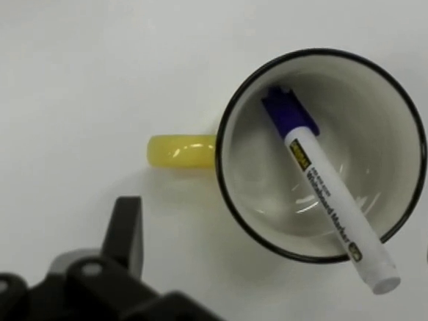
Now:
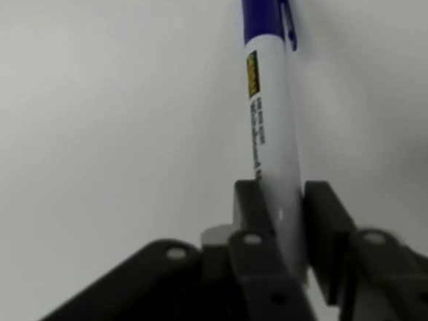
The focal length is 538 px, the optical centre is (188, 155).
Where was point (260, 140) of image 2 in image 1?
moved
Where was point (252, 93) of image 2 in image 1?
moved
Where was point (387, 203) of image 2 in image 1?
out of view
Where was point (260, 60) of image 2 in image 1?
moved
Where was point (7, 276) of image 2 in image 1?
out of view
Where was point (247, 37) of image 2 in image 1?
moved
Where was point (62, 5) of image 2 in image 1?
out of view
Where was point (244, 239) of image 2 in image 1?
on the gripper
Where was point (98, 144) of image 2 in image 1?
out of view
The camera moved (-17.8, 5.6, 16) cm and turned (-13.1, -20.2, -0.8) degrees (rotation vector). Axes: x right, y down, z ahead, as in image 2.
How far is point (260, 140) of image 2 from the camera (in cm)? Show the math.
Same point in image 1: it moved, so can't triangulate
Depth ≈ 17.7 cm
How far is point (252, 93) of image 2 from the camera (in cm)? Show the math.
Same point in image 1: it moved, so can't triangulate
Depth ≈ 18.9 cm
